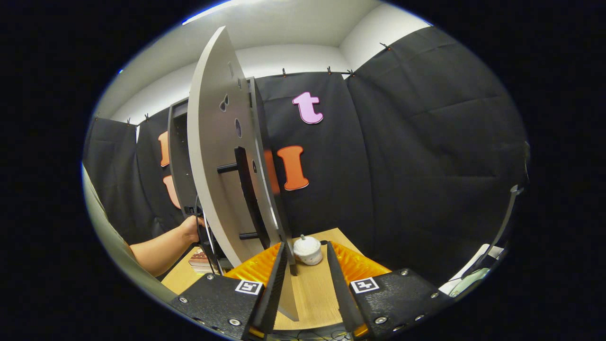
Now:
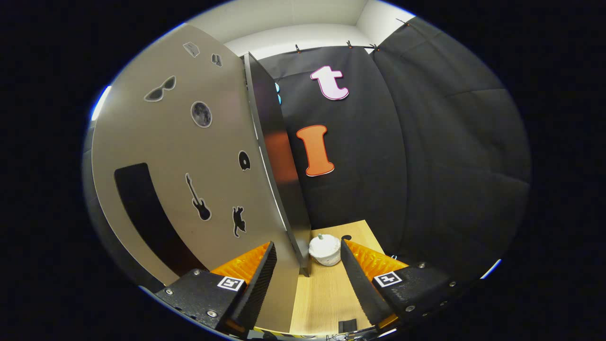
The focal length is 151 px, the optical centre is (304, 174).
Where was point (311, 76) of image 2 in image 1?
[293, 101]
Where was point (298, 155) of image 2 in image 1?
[278, 171]
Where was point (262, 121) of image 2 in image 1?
[262, 137]
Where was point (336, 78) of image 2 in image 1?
[313, 104]
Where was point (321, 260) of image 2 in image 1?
[305, 259]
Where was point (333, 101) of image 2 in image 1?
[309, 124]
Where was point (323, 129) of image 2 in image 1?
[300, 149]
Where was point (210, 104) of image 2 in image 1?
[240, 121]
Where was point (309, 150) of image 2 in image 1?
[287, 168]
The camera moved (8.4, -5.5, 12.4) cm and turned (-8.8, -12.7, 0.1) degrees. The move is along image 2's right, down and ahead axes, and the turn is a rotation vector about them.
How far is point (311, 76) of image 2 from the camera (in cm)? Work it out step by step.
In image 1: (293, 101)
Lens distortion: too large to triangulate
Depth: about 79.3 cm
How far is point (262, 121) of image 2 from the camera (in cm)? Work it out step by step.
In image 1: (262, 137)
Lens distortion: too large to triangulate
Depth: about 41.0 cm
